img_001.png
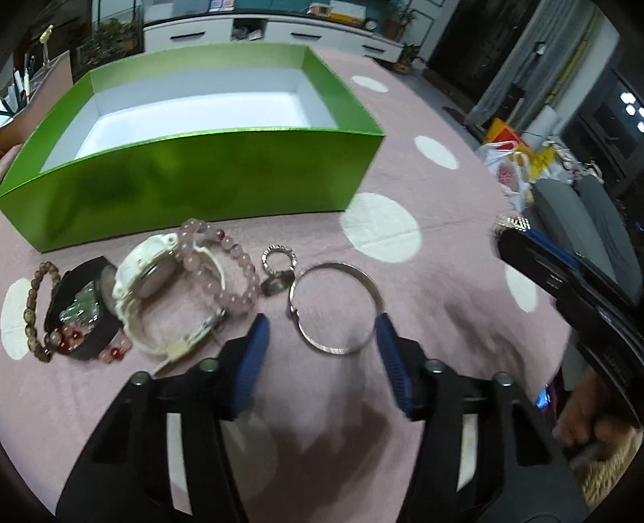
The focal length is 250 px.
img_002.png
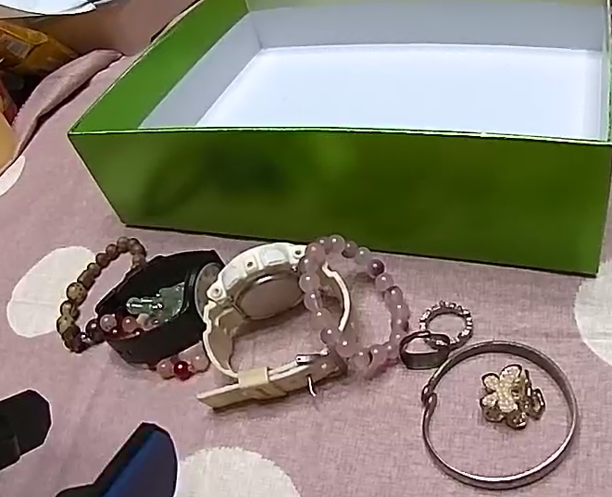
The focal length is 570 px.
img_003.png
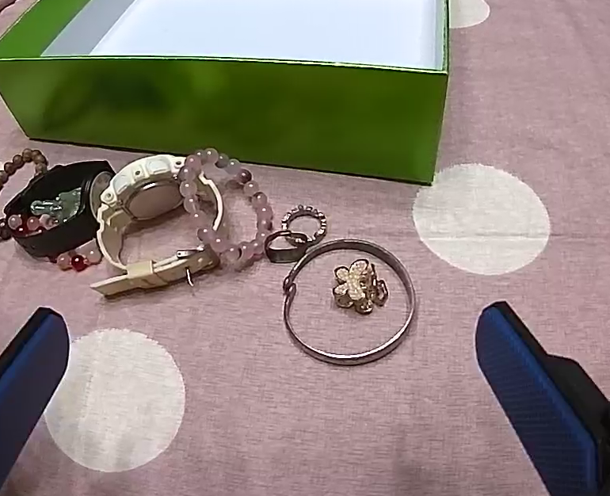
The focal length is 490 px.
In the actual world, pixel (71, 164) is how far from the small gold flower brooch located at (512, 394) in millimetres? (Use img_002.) 374 millimetres
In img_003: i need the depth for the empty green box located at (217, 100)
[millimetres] 230 millimetres
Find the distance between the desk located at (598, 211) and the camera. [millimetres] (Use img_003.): 231 millimetres
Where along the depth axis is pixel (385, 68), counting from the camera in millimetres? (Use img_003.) 191 millimetres
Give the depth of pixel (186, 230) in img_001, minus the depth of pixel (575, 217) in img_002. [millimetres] -92 millimetres
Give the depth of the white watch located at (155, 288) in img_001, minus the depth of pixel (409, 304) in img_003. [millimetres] -102 millimetres
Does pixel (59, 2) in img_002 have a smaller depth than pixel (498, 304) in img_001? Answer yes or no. no
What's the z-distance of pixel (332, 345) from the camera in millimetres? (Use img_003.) 211 millimetres
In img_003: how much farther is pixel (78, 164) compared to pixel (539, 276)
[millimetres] 36 millimetres
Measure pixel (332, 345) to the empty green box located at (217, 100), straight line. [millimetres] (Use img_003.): 129 millimetres
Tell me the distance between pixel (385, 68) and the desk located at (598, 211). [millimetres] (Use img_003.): 144 millimetres
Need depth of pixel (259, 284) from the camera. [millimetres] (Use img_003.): 231 millimetres
